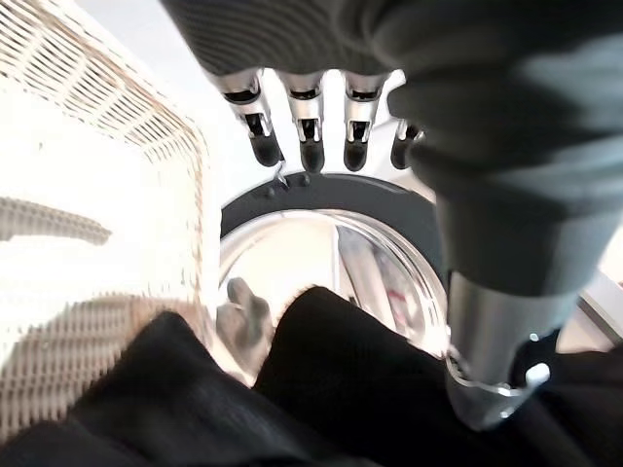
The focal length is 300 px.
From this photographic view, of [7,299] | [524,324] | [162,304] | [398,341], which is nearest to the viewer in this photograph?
[524,324]

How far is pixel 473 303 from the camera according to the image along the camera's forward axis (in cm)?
7.5

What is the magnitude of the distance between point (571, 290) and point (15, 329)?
271 mm

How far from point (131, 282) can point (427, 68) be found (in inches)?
11.60

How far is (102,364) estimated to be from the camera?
22.1 cm

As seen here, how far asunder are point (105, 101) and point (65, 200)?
0.090m

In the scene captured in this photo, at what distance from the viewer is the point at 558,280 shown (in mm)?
62

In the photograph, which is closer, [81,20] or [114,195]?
[81,20]

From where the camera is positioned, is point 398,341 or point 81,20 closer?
point 398,341

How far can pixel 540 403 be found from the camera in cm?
10.9

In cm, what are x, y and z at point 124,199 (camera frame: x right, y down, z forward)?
(-18.3, -4.8, 28.9)

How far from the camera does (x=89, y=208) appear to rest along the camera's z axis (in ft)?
0.847

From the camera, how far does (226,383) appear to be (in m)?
0.100

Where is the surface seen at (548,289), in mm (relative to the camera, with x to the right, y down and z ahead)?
(48, 8, 64)

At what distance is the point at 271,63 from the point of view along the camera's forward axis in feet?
0.269

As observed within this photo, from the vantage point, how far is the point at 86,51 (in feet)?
0.694

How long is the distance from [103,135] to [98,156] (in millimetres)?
23

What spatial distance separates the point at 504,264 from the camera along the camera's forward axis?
64 mm

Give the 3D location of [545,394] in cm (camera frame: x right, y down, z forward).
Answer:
(8.1, 5.1, 10.9)

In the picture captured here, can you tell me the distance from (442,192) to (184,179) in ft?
0.970

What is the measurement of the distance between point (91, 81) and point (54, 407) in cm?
23.3

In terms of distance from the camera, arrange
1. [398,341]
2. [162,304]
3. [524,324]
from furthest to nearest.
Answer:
[162,304]
[398,341]
[524,324]
